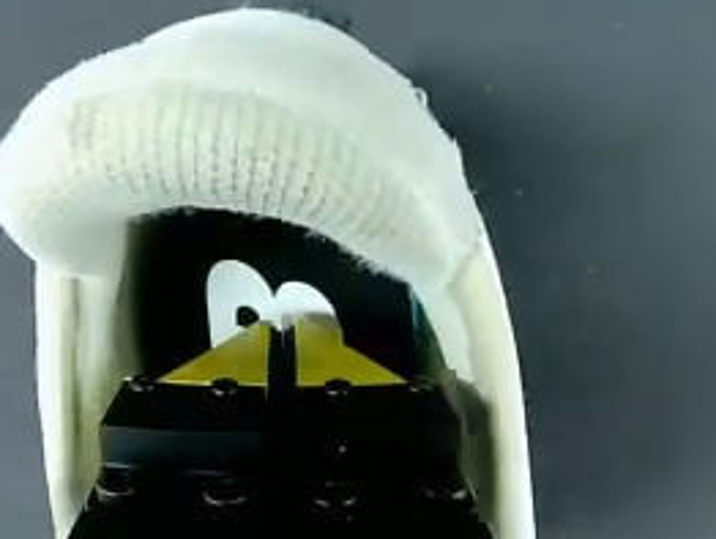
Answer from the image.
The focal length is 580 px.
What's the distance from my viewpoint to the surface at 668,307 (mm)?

171

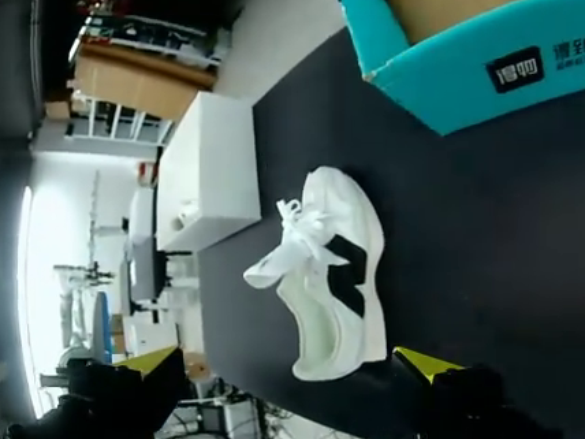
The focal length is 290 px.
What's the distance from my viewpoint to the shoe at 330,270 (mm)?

338

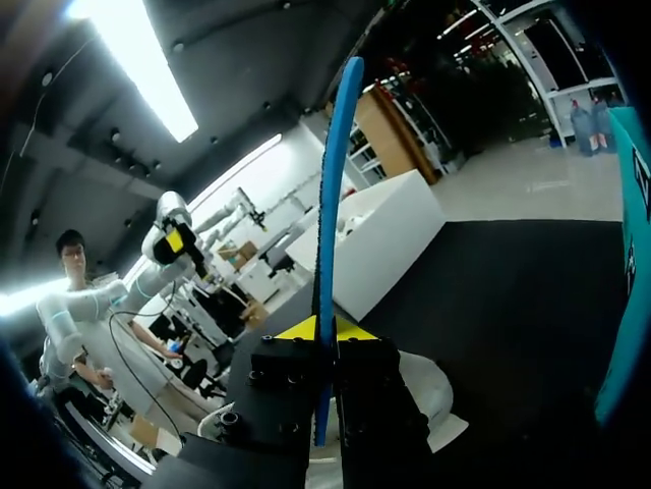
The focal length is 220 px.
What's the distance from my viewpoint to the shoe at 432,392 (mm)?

114

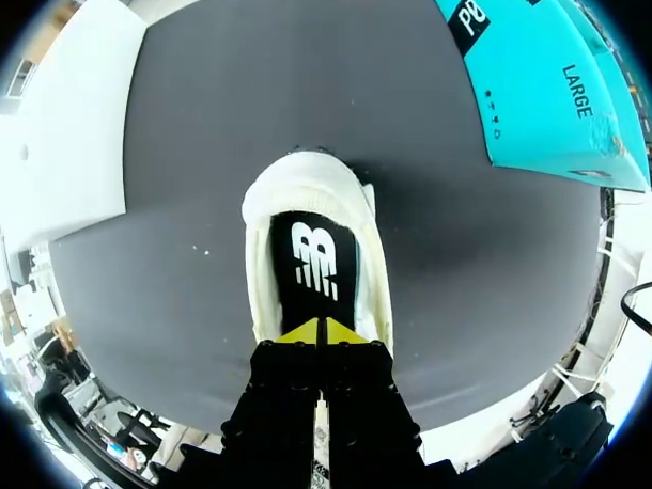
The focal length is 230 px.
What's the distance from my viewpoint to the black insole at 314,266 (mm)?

155

